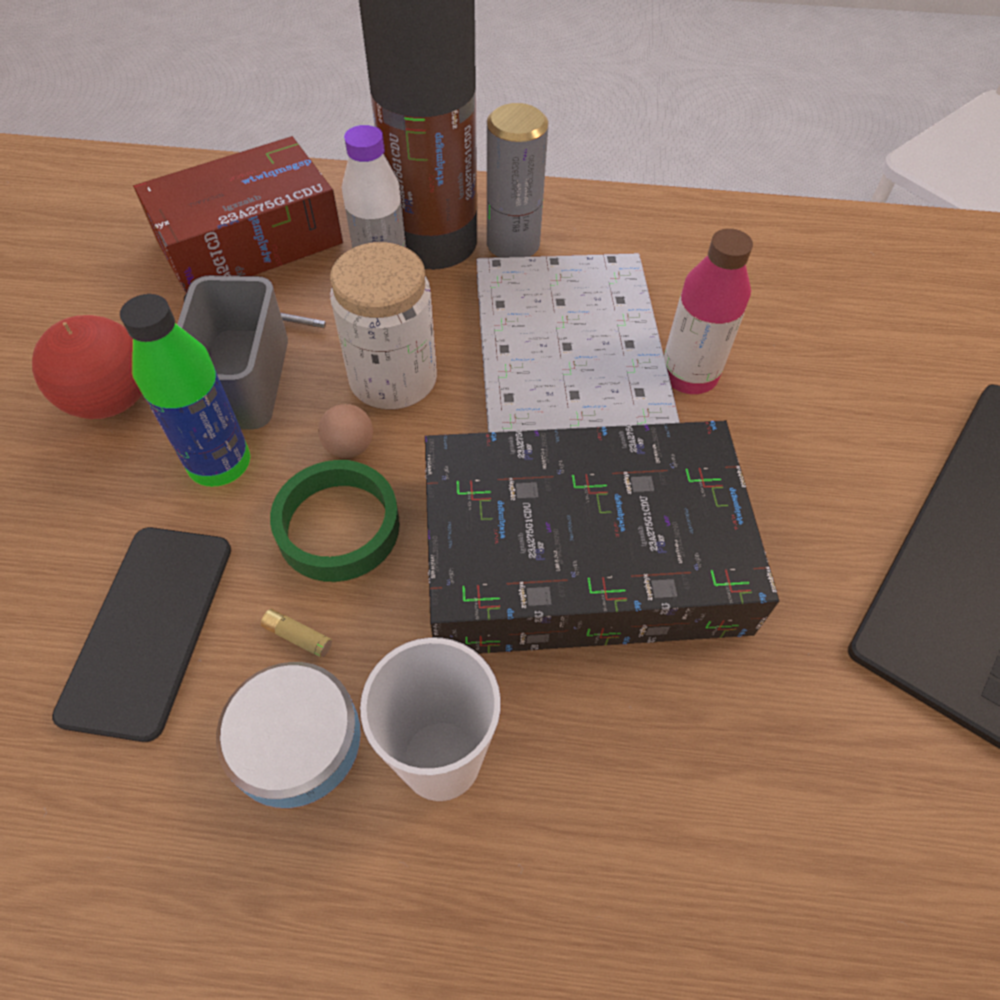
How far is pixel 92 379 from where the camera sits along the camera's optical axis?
59.8 centimetres

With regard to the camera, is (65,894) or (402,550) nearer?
(65,894)

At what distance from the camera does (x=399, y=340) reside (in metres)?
0.592

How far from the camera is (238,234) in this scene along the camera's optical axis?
0.706 meters

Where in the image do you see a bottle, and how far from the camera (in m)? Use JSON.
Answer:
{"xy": [370, 190], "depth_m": 0.641}

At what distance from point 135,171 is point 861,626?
826 mm

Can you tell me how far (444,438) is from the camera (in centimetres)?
57.4

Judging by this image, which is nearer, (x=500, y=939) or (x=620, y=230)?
(x=500, y=939)

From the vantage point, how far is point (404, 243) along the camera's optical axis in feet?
2.323

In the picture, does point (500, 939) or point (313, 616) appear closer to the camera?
point (500, 939)

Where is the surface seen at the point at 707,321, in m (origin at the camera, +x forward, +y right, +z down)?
(0.606, 0.161, -0.138)

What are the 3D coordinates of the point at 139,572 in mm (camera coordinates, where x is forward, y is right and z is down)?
(567, -261, 53)

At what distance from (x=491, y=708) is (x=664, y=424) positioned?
0.869 ft

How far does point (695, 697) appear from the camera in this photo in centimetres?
53.2

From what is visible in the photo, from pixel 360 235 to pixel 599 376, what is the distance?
0.787 ft

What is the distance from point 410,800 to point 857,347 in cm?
54.7

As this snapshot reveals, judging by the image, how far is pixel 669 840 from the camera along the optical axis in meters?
0.483

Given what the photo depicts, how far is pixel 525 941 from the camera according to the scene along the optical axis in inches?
17.81
